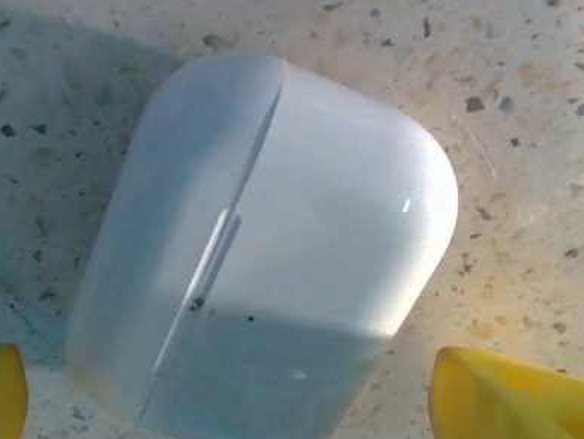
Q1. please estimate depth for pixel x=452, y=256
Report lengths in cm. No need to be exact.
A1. 10 cm

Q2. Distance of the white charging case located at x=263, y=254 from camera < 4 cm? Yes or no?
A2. no

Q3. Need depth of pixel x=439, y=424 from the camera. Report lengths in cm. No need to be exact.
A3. 10 cm

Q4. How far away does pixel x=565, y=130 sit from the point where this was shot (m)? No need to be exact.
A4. 0.09 m

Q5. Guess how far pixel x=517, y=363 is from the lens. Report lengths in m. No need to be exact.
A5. 0.09 m

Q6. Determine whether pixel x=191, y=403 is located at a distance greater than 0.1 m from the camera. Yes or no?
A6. no

